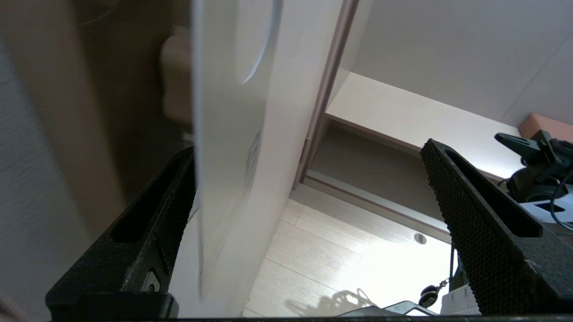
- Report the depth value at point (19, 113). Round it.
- 3 in
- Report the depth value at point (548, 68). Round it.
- 45 in
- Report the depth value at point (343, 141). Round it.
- 63 in
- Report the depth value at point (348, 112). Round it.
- 47 in
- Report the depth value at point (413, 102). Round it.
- 53 in
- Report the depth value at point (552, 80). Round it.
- 45 in
